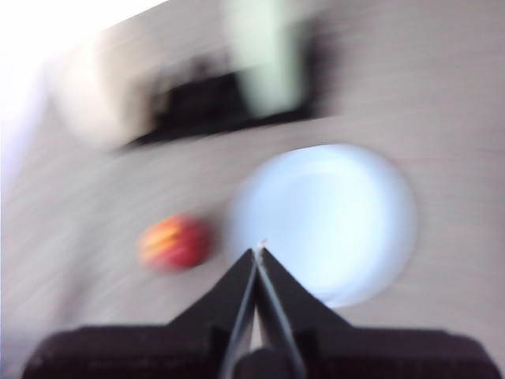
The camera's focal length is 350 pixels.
Straight-line range from the fingertips to the apple: 33.6 cm.
From the end effector fingertips to the blue plate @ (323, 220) it is 30.9 cm.
